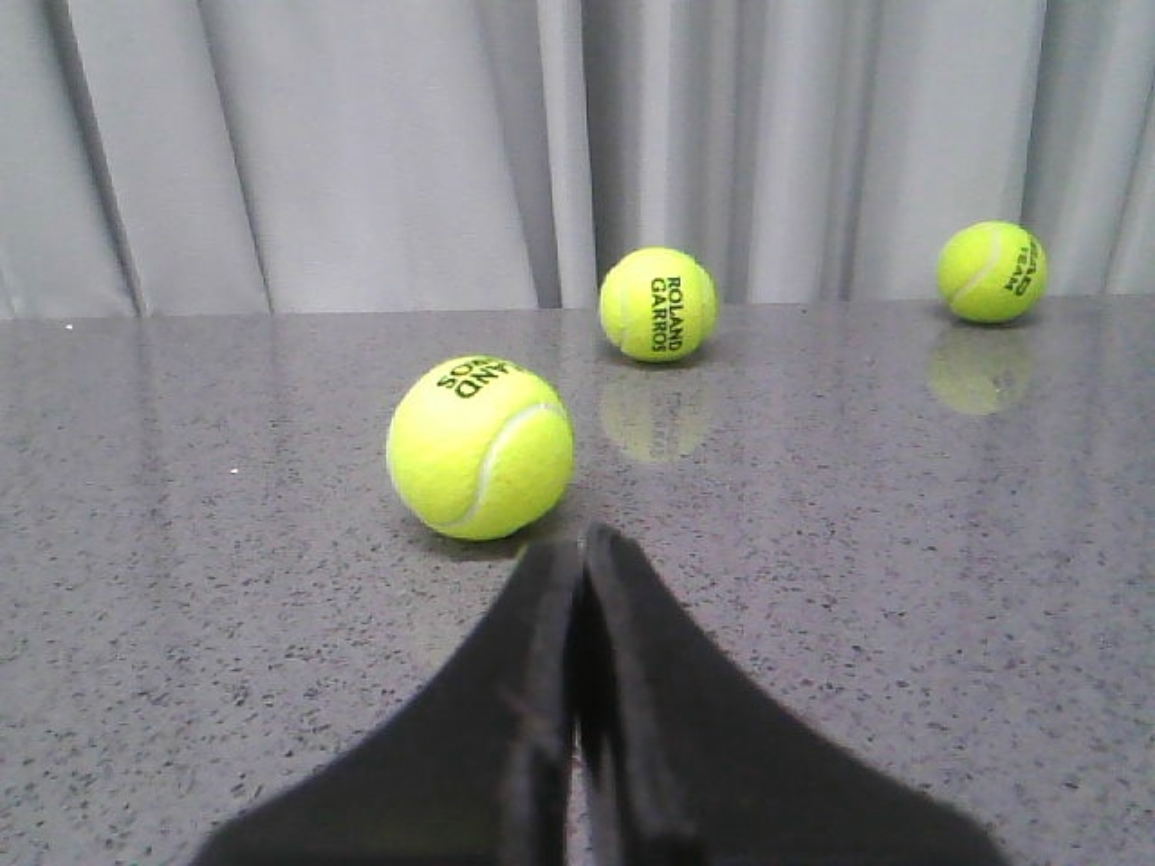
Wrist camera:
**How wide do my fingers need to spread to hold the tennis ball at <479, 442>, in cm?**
about 6.8 cm

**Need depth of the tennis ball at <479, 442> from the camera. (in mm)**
about 301 mm

